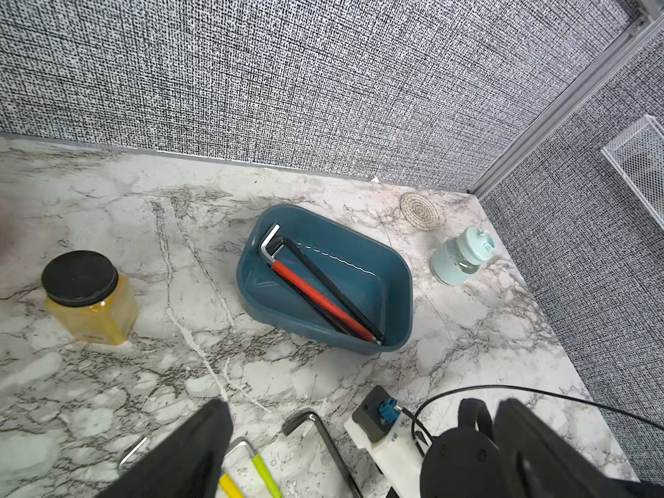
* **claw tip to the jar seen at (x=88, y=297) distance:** 243 millimeters
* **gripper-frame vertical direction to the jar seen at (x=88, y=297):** down
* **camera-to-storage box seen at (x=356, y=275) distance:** 469 millimeters
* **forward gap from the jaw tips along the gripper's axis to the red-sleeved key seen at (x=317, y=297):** 266 millimeters
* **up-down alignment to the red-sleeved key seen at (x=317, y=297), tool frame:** down: 144 millimeters
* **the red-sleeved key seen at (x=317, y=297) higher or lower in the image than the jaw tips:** higher
